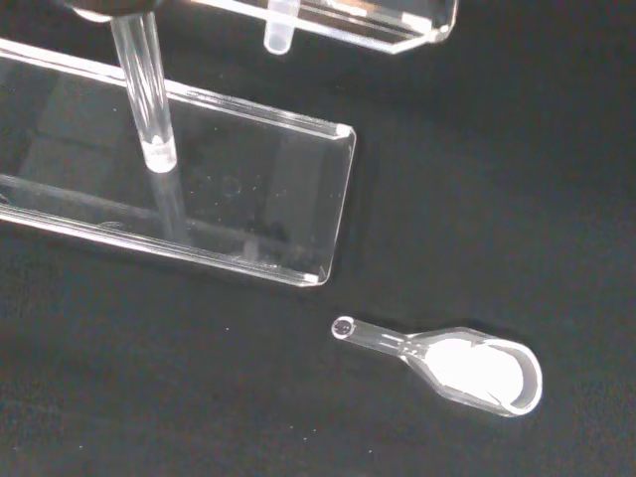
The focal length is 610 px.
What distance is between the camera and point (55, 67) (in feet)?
1.102

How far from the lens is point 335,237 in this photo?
0.326 meters

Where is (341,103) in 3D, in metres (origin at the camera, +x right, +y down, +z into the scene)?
(0.012, -0.080, 0.357)

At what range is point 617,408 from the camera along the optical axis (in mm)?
317

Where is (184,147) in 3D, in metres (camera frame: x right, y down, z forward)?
(-0.074, -0.050, 0.331)

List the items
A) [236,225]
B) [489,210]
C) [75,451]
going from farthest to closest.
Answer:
[489,210] → [236,225] → [75,451]

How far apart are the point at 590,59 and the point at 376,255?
0.673 feet

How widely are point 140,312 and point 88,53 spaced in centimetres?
15.3

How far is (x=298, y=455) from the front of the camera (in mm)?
284

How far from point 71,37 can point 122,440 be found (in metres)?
0.222

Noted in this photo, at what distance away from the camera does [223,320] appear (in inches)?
11.85

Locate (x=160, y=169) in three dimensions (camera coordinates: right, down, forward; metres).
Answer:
(-0.084, -0.037, 0.318)

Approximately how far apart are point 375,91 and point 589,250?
0.505 feet

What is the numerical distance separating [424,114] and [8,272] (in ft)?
0.788

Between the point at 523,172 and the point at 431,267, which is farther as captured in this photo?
the point at 523,172

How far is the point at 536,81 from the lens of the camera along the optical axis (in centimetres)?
38.4

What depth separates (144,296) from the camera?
0.299 meters

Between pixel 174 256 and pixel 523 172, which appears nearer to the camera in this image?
pixel 174 256

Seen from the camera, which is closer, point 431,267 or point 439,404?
point 439,404

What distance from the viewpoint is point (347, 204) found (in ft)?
1.097

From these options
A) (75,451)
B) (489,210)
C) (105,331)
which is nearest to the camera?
(75,451)

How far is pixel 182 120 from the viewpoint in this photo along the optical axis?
1.102 ft

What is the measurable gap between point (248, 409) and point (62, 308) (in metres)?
0.101
